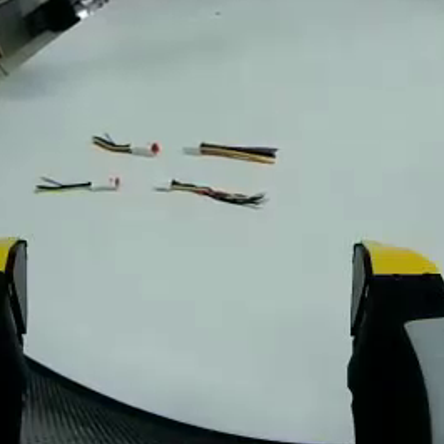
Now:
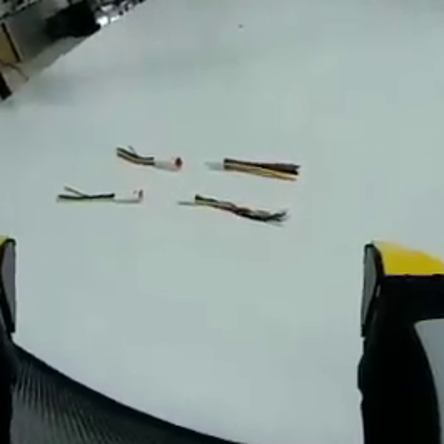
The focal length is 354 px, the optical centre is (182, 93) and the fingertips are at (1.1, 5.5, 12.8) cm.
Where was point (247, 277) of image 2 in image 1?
[226, 262]
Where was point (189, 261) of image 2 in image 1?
[167, 247]
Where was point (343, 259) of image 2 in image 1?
[323, 243]
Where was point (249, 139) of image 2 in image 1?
[226, 124]
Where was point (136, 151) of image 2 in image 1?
[111, 138]
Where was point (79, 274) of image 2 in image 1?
[58, 264]
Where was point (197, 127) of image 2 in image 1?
[175, 115]
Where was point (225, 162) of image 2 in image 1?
[201, 146]
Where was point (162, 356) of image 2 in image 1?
[143, 345]
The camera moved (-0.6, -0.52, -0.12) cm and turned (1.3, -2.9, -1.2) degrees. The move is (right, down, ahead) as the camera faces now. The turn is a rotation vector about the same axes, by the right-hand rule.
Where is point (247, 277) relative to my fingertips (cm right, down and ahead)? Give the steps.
Match in image 1: (226, 262)
Lens distortion: too large to triangulate
Depth by eye ≈ 20.0 cm
Right of the camera ≈ 4.2 cm
Down from the camera ≈ 11.7 cm
From the fingertips = (right, down, depth) - fingertips = (4.2, 11.7, 20.0) - (1.1, 5.5, 12.8) = (3.1, 6.2, 7.2) cm
Between the fingers? no
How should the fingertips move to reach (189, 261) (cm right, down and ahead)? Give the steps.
Match in image 1: (167, 247)
Lens distortion: too large to triangulate
Depth by eye ≈ 22.7 cm
Right of the camera ≈ 0.5 cm
Down from the camera ≈ 11.7 cm
From the fingertips = (right, down, depth) - fingertips = (0.5, 11.7, 22.7) - (1.1, 5.5, 12.8) = (-0.6, 6.2, 9.9) cm
Between the fingers? no
